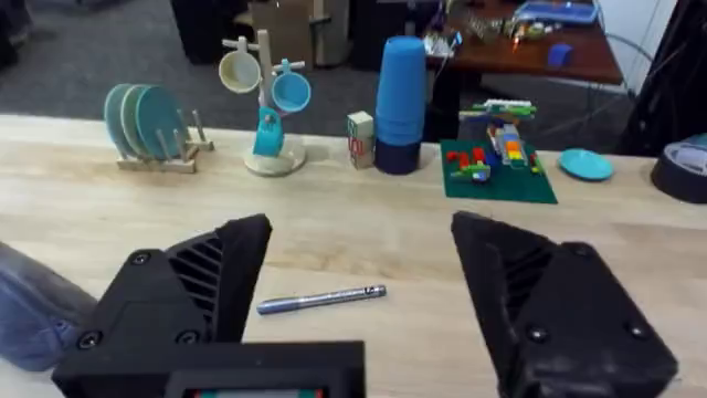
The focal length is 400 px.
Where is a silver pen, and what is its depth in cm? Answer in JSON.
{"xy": [273, 305], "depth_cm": 43.4}
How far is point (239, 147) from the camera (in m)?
0.701
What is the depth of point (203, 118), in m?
2.644
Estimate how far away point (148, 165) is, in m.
0.640
